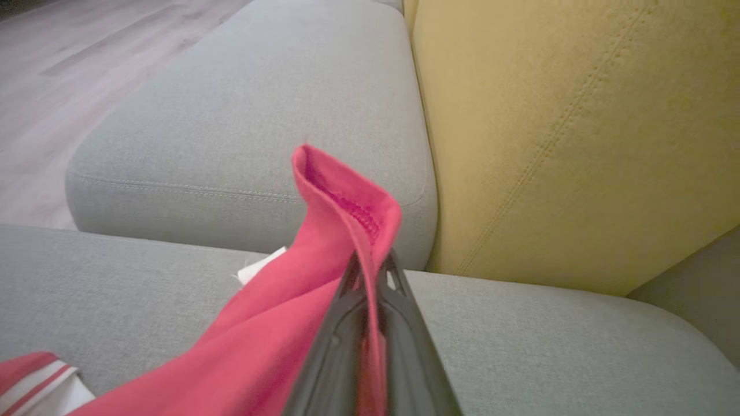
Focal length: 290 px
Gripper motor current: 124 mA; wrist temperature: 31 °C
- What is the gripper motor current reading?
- 124 mA
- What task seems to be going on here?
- Picking up or handling clothing
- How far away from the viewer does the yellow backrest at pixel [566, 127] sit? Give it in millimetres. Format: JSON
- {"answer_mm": 248}
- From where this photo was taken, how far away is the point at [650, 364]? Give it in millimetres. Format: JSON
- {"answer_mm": 254}
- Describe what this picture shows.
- A dark gripper holds a piece of pinkish-red fabric above a sofa with grey seats and a yellow backrest, with a light wood-look floor at the upper left.
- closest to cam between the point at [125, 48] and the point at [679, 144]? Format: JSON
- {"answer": "point at [679, 144]"}
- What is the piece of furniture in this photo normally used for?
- It is a sofa, normally used for sitting or resting on.
